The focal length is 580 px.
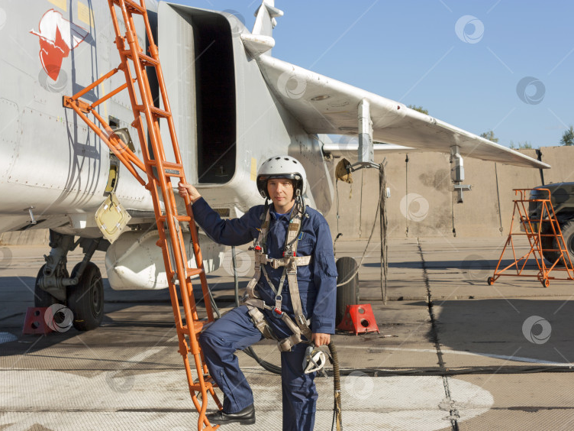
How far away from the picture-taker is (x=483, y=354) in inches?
219

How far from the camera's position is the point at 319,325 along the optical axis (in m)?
3.28

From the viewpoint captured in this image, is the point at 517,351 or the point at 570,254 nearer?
the point at 517,351

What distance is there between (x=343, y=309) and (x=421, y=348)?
5.30ft

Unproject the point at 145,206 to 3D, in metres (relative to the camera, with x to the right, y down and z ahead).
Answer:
(-1.44, -0.09, 5.83)

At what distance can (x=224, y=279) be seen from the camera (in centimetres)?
1346

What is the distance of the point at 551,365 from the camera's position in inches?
200

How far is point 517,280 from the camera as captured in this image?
11.0 metres

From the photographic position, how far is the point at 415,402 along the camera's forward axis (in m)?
4.28

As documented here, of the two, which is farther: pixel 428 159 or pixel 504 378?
pixel 428 159

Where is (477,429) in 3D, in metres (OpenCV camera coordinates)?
(1.23, 1.38, 3.73)

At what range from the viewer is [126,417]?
4127 millimetres

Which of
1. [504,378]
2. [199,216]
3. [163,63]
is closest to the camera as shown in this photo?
[199,216]

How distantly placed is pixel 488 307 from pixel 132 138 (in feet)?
17.9

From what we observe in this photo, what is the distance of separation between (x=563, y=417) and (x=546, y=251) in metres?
9.51

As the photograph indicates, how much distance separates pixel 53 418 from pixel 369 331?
3.88m

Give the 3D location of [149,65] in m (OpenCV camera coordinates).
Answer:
(-1.07, -1.17, 4.47)

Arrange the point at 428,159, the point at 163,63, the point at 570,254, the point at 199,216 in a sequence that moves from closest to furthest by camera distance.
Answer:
the point at 199,216
the point at 163,63
the point at 570,254
the point at 428,159

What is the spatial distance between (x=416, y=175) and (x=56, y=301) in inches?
808

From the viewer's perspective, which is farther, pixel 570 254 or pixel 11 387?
pixel 570 254

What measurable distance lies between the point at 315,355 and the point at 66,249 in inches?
190

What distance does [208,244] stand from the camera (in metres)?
7.41

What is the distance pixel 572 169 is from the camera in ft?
83.4
